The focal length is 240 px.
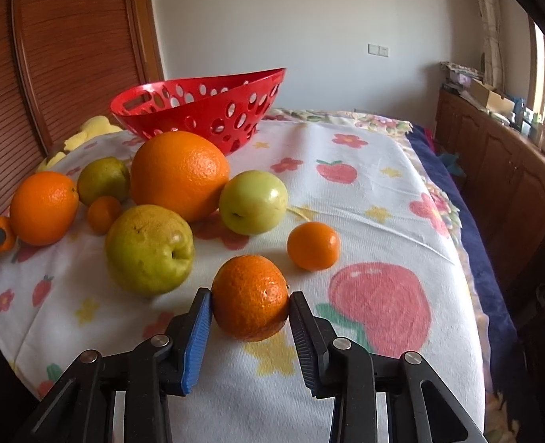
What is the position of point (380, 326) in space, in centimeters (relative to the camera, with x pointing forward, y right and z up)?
(13.2, 6.9, -6.4)

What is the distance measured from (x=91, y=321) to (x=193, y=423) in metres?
0.10

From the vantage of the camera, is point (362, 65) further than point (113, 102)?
Yes

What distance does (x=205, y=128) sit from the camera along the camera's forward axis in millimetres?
233

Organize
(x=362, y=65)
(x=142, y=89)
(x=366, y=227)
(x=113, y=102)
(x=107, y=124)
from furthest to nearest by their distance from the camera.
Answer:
(x=362, y=65)
(x=107, y=124)
(x=142, y=89)
(x=113, y=102)
(x=366, y=227)

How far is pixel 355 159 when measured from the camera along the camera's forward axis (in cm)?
29.4

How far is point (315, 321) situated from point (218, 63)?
232.1cm

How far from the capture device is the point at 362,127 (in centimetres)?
112.5

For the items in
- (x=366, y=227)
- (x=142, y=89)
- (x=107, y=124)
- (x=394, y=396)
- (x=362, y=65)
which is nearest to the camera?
(x=394, y=396)

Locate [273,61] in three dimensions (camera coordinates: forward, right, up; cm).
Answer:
(175.3, 4.4, 135.5)

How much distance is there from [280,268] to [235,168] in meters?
0.15

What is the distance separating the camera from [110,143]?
406 mm

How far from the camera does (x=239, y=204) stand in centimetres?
16.8

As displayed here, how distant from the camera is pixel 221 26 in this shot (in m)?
1.57

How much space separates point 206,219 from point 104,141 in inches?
16.41

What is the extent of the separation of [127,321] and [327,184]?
0.22m

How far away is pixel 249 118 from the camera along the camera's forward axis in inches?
10.11

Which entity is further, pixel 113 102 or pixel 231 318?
pixel 113 102

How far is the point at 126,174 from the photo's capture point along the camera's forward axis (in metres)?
0.22

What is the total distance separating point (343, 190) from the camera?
0.24 m

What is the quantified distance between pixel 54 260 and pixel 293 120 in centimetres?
119.4

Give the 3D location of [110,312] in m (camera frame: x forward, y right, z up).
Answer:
(0.137, -0.114, -0.064)
